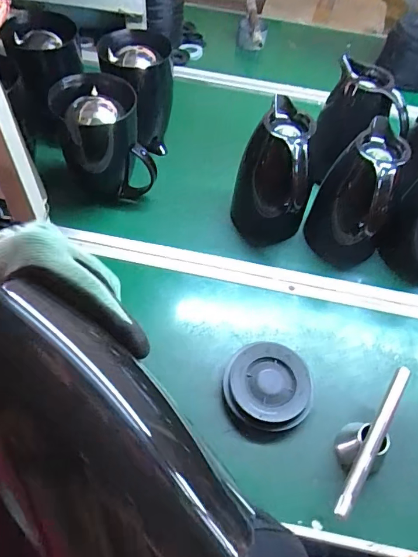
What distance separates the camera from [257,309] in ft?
2.19

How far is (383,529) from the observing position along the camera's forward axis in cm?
50.8

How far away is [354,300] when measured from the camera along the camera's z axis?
2.236 feet

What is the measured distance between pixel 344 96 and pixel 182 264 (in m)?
0.40

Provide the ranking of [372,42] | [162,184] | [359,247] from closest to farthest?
1. [359,247]
2. [162,184]
3. [372,42]

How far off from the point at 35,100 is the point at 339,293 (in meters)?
0.57

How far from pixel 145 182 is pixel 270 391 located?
1.424 ft

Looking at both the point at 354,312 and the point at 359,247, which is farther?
the point at 359,247

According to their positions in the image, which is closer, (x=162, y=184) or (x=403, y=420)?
(x=403, y=420)

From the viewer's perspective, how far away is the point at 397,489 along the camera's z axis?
0.54 m

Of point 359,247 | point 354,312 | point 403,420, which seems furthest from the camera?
point 359,247

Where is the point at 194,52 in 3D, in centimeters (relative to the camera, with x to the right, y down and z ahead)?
(-3.7, -56.1, 106.0)

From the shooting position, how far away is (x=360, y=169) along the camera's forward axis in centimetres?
61.8

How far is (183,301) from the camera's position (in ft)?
2.21

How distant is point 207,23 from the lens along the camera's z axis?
1062mm

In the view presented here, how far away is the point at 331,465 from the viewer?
1.798 ft

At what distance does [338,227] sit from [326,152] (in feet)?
0.73

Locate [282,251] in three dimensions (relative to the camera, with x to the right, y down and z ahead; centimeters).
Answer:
(12.8, -4.6, 74.3)

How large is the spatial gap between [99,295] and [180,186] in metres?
0.58

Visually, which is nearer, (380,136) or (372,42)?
(380,136)

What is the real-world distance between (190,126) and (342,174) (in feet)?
1.31

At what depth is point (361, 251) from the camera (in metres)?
0.74

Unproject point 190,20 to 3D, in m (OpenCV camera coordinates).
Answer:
(-0.044, -0.621, 1.028)
